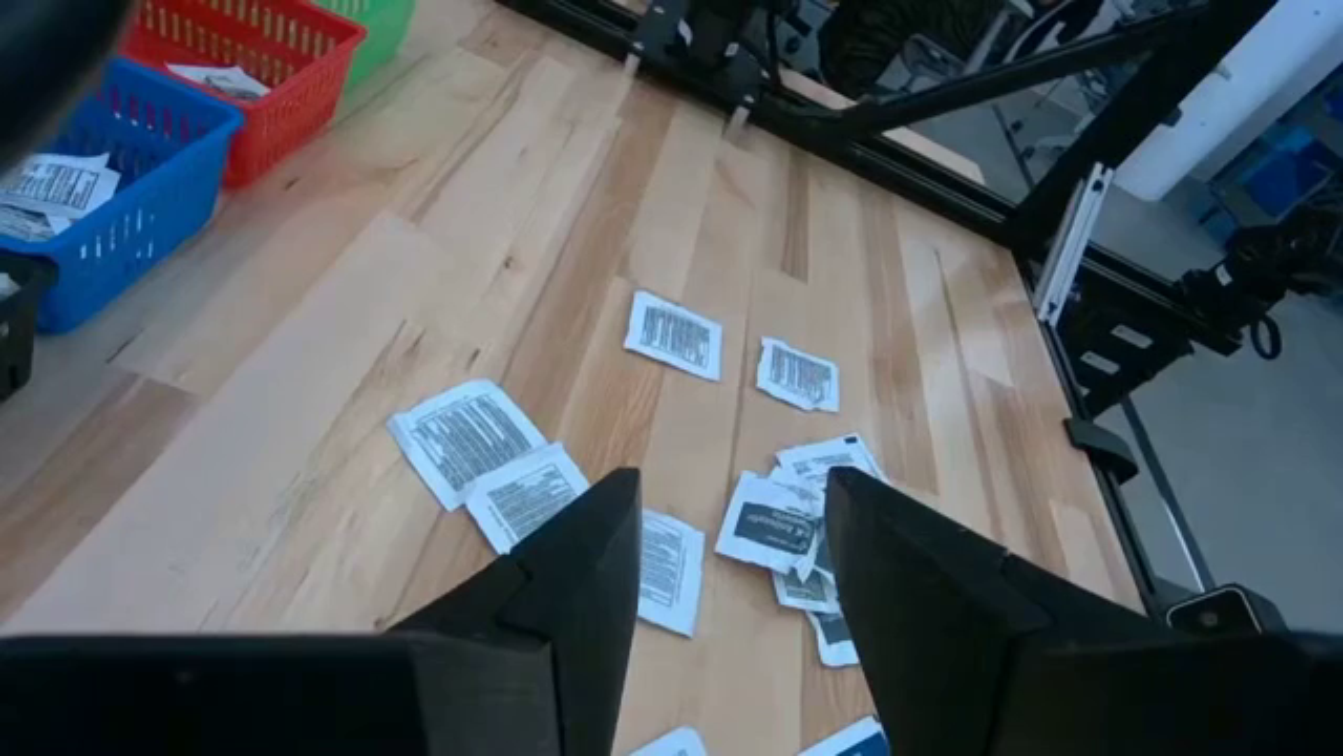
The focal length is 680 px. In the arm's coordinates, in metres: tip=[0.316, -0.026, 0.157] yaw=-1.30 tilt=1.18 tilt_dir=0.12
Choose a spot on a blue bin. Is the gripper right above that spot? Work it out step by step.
Blue bin: pixel (152, 122)
Going straight down, the gripper lands: below the image
Gap right in the image ~ -0.215 m
Gap up in the image ~ 0.228 m
Image right, in the arm's axes = (cos(yaw), sin(yaw)) = (cos(-1.30), sin(-1.30)) = (0.267, -0.964)
Image up, in the arm's axes = (-sin(yaw), cos(yaw)) = (0.964, 0.267)
Move = gap right * image right + gap up * image up = -0.215 * (0.267, -0.964) + 0.228 * (0.964, 0.267) = (0.162, 0.268) m
Goal = tip + move = (0.316, -0.026) + (0.162, 0.268) = (0.478, 0.242) m
Distance to move = sqrt(0.162**2 + 0.268**2) = 0.313 m
Lined up (within 0.02 m)? 0.313 >= 0.02, so no
